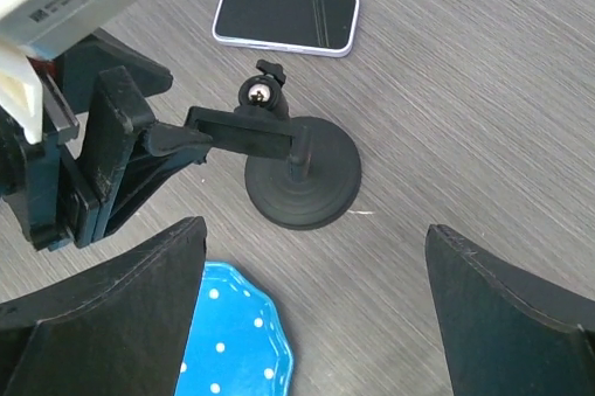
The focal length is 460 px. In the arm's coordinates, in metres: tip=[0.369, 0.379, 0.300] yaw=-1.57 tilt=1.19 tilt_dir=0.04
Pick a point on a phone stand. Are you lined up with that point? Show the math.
Phone stand: at (303, 192)
Spot straight below the gripper: (350, 292)
Error right in the picture ≈ -0.042 m
Error up in the picture ≈ 0.090 m
Picture right, in the arm's axes = (cos(yaw), sin(yaw)) = (cos(-1.57), sin(-1.57)) = (0.001, -1.000)
Picture up, in the arm's axes = (-sin(yaw), cos(yaw)) = (1.000, 0.001)
Move = error right × picture right + error up × picture up = -0.042 × (0.001, -1.000) + 0.090 × (1.000, 0.001) = (0.090, 0.042) m
Goal = tip + move = (0.369, 0.379) + (0.090, 0.042) = (0.459, 0.421) m
Length of the move = √(0.090² + 0.042²) = 0.099 m
Lined up (within 0.02 m)? 0.099 ≥ 0.02, so no
